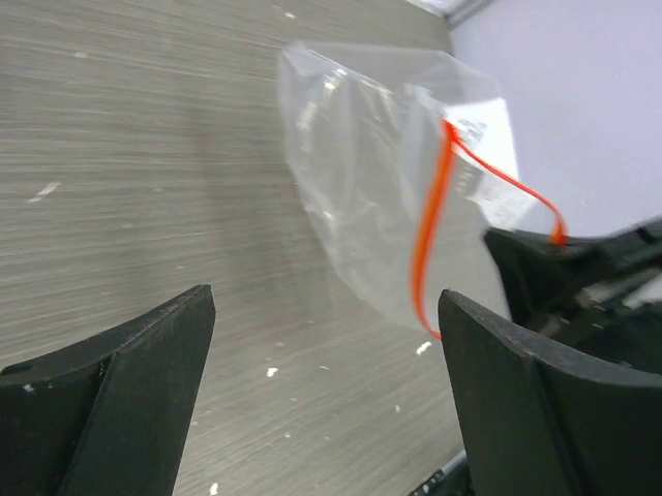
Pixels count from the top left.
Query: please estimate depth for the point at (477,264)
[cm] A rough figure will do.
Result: 67 centimetres
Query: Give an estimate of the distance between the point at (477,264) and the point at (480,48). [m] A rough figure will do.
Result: 0.43 metres
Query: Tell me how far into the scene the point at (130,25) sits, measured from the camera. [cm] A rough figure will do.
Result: 37 centimetres
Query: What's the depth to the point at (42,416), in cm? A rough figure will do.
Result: 6 centimetres
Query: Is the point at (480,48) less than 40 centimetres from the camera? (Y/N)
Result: N
